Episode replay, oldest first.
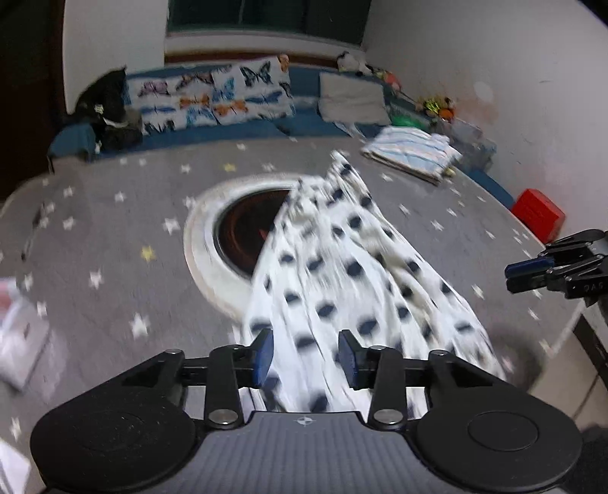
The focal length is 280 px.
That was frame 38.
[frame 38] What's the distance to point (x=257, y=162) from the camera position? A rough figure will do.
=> 0.56 m.
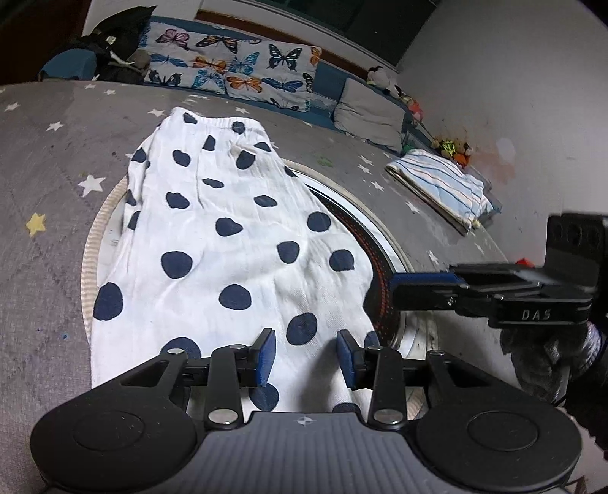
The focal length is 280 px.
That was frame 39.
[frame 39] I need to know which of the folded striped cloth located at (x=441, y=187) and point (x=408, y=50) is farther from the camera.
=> Point (x=408, y=50).
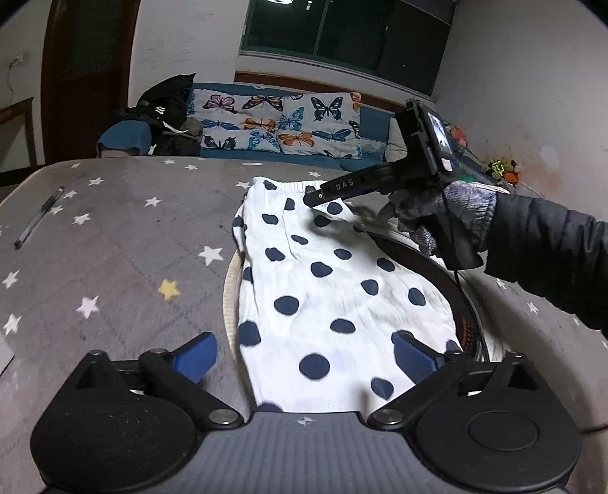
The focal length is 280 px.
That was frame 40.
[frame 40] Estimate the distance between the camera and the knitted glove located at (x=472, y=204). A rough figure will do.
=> 0.26 m.
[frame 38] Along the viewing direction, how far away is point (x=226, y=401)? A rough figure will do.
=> 0.07 m.
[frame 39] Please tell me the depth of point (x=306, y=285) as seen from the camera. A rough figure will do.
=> 0.20 m.
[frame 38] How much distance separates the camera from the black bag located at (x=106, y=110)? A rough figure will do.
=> 1.15 m.
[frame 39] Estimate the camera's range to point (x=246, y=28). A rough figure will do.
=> 1.55 m.
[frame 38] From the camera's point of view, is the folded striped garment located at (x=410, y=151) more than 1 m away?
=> Nope.
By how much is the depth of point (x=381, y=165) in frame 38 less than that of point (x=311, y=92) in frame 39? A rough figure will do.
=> 1.07 m.
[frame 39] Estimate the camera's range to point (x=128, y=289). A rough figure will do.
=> 0.14 m.
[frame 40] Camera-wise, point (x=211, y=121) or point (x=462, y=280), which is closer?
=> Point (x=462, y=280).
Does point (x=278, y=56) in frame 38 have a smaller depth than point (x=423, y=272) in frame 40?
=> Nope.
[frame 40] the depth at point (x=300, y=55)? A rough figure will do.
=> 2.24 m.
